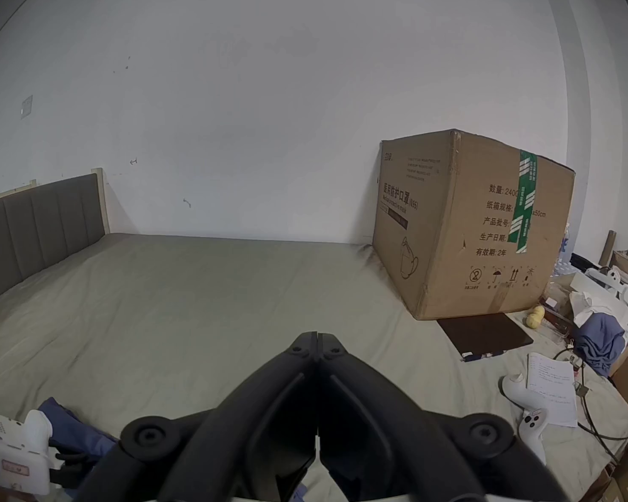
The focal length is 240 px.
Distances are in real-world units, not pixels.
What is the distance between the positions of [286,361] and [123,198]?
1.461 meters

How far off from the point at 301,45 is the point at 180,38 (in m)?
0.621

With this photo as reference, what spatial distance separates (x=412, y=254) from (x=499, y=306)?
34.2cm

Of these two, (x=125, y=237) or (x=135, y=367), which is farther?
(x=125, y=237)

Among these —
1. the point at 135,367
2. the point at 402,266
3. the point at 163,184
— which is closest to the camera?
the point at 135,367

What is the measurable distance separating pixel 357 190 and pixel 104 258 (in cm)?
117.9

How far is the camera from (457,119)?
3.077ft

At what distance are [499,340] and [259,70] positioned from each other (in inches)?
52.29

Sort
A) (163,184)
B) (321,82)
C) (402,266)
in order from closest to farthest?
(402,266) → (321,82) → (163,184)

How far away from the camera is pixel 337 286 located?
76.6cm

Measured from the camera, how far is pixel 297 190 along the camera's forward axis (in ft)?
3.537

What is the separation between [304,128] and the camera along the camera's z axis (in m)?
0.972

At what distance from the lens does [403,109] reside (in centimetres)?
93.5

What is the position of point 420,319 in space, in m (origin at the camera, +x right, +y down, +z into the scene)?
(0.289, 0.190, 0.609)

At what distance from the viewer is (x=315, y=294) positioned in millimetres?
714

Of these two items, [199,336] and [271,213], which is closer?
[199,336]

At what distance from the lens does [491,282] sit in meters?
0.564

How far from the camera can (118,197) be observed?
3.436 ft

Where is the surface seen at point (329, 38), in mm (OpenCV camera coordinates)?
(72, -946, 804)

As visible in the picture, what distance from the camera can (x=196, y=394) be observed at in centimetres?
35.6

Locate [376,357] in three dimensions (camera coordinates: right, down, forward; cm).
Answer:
(13.3, 23.1, 48.0)

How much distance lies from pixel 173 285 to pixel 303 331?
44.1 centimetres

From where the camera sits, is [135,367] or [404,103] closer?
[135,367]
